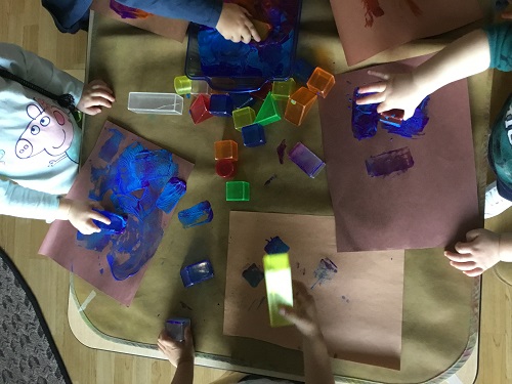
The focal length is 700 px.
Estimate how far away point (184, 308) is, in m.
1.173
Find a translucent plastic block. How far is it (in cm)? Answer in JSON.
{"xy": [278, 286], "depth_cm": 109.4}
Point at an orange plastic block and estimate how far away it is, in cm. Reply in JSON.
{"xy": [299, 105], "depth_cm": 112.8}
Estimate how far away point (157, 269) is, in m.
1.189
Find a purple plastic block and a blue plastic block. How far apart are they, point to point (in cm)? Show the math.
Purple plastic block: at (306, 160), depth ≈ 113.1 cm
Blue plastic block: at (197, 273), depth ≈ 116.3 cm
Offset in the image plane ≈ 25.8 cm
Depth offset = 116.3 − 113.1 = 3.2 cm
Distance = √(offset in the image plane² + depth offset²) = √(25.8² + 3.2²) = 26.0 cm
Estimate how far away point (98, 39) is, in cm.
125.0
